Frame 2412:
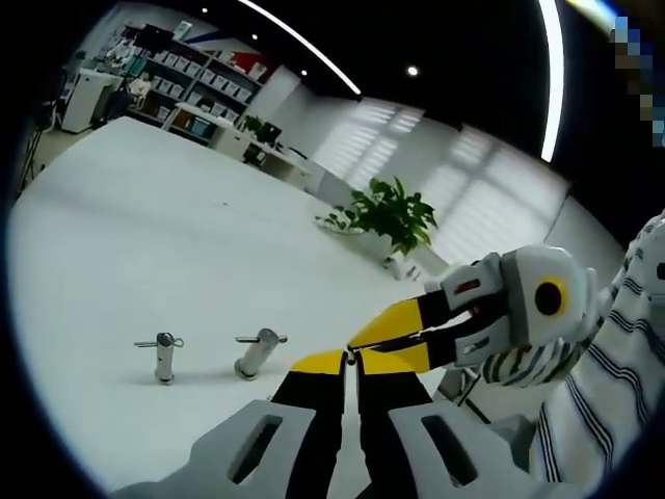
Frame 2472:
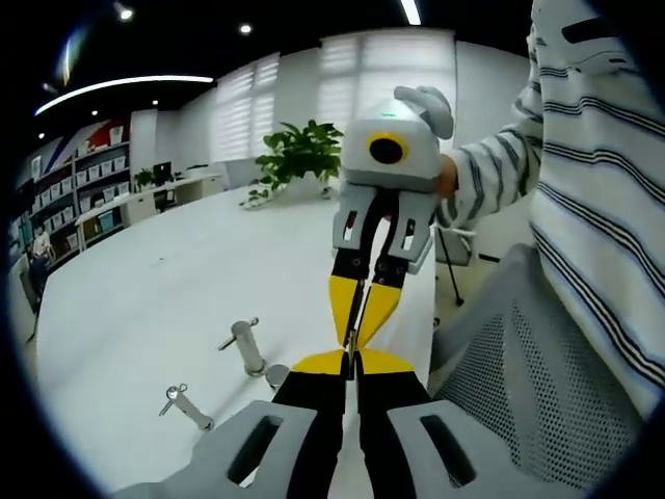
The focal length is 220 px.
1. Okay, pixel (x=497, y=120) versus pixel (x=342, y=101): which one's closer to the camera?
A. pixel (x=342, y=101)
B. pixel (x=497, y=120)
B. pixel (x=497, y=120)
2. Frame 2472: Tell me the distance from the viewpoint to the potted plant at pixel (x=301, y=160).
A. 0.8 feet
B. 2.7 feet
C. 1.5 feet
B. 2.7 feet
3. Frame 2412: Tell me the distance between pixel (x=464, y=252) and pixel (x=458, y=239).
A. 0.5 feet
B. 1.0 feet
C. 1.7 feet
A. 0.5 feet
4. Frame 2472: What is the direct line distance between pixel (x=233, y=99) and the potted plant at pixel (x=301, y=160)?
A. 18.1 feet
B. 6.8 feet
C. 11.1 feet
C. 11.1 feet
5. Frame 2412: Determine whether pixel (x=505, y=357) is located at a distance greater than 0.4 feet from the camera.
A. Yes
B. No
A. Yes
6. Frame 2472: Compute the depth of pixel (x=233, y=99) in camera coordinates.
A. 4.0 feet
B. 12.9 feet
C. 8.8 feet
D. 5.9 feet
C. 8.8 feet
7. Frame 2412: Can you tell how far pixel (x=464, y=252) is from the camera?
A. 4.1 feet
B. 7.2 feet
B. 7.2 feet
